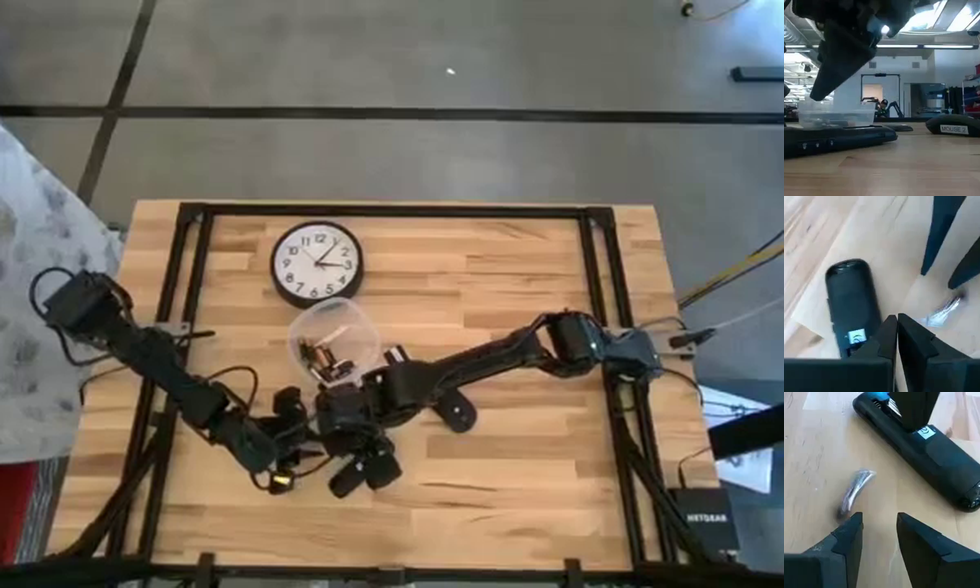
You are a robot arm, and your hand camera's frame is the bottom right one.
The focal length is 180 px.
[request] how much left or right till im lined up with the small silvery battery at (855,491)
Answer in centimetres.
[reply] 1.4 centimetres left, approximately.
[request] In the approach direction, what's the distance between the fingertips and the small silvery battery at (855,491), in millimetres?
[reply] Around 20 millimetres forward.
